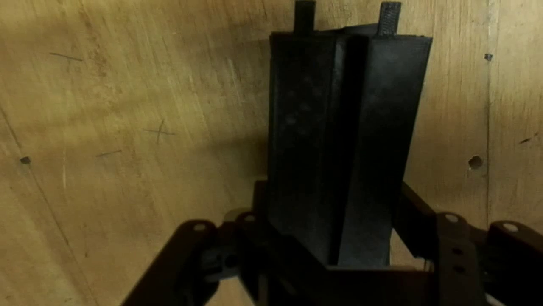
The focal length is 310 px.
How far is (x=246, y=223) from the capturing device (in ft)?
0.39

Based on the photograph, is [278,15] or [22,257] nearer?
[278,15]

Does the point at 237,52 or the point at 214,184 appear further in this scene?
the point at 214,184

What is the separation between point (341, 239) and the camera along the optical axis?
160mm

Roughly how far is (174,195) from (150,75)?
0.268 feet

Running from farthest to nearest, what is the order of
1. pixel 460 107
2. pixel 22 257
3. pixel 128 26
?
pixel 22 257, pixel 460 107, pixel 128 26

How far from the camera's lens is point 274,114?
0.445 ft

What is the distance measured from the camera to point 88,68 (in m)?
0.19

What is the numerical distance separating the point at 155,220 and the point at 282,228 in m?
0.11

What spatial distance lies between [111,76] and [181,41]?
0.160 feet

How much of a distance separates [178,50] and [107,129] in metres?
0.07

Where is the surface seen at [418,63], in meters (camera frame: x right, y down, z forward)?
(0.059, -0.037, 0.128)

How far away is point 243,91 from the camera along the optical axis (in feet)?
0.64

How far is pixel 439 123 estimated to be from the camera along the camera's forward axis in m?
0.20

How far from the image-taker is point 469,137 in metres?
0.21

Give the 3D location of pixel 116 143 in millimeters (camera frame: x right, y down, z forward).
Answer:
(-103, -7, 204)

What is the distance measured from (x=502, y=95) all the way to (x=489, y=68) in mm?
21

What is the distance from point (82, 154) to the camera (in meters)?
0.21

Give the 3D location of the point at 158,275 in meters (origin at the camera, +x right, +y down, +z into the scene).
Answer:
(-0.033, 0.034, 0.089)

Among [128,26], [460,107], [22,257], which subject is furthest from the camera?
[22,257]

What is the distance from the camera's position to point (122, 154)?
0.21m

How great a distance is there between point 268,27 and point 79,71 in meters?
0.12

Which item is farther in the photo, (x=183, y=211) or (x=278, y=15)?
(x=183, y=211)
